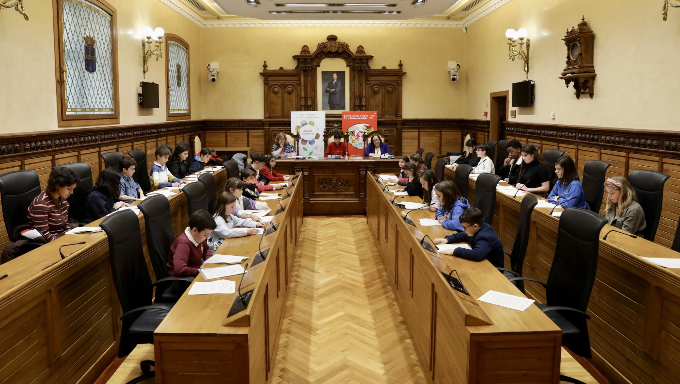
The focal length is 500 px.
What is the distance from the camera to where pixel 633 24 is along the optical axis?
6.36 metres

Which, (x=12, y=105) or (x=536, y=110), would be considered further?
(x=536, y=110)

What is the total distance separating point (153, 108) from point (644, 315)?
887 cm

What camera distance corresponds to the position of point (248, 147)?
13.5m

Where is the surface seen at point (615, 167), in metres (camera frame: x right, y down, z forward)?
(3.80, -0.34, 6.84)

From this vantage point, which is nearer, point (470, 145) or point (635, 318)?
point (635, 318)

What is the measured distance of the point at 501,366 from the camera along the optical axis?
241 centimetres

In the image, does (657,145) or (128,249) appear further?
(657,145)

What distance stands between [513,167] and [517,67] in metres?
3.46

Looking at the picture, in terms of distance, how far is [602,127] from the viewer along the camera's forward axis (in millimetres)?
7082

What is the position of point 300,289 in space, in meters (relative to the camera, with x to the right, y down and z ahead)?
(-0.43, 1.06, 5.39)

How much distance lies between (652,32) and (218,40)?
10.3 metres

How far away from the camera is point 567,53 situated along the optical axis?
776 centimetres

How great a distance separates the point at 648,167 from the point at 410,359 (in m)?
4.33

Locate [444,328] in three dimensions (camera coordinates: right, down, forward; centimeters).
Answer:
(60, 79, 287)

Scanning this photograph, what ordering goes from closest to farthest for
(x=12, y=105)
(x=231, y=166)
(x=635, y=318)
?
(x=635, y=318) → (x=12, y=105) → (x=231, y=166)

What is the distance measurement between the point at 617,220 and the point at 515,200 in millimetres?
1089

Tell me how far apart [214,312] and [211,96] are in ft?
38.1

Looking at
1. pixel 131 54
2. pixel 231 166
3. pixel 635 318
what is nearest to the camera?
pixel 635 318

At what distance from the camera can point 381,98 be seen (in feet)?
44.1

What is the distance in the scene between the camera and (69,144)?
6.57 m

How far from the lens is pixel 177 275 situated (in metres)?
3.51

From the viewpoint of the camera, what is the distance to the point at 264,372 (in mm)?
3074
